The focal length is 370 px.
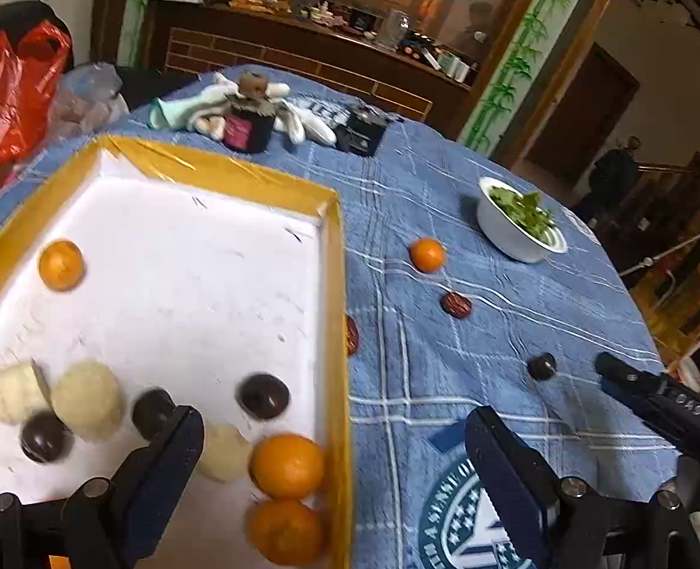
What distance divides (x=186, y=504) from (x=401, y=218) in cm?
35.2

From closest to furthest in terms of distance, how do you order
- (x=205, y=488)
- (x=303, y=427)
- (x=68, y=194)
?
(x=205, y=488) < (x=303, y=427) < (x=68, y=194)

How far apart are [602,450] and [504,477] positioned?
1.030ft

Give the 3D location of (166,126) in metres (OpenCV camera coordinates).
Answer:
(-0.204, -0.182, 0.355)

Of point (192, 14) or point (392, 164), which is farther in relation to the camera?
point (192, 14)

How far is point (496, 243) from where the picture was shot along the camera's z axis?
1.502 feet

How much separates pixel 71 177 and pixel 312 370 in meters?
0.248

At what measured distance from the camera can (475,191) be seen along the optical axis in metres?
0.567

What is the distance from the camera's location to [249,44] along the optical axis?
3.384 feet

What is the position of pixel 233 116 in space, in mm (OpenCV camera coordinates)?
(-128, -191, 372)

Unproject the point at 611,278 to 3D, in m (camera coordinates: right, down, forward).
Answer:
(0.517, -0.020, 0.598)

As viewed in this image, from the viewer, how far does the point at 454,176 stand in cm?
57.5

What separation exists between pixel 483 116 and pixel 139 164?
54.32 inches

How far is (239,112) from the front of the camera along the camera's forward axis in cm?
36.7

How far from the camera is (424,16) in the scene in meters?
1.084

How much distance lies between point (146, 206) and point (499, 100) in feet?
4.640

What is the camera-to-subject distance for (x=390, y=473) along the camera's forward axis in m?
0.198

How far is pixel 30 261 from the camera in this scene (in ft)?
0.624

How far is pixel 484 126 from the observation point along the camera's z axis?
134.3 centimetres

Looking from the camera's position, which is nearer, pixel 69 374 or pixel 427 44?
pixel 69 374

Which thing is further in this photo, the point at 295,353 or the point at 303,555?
the point at 295,353

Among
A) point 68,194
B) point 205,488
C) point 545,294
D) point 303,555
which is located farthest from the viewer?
point 545,294

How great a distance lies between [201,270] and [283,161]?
208 mm
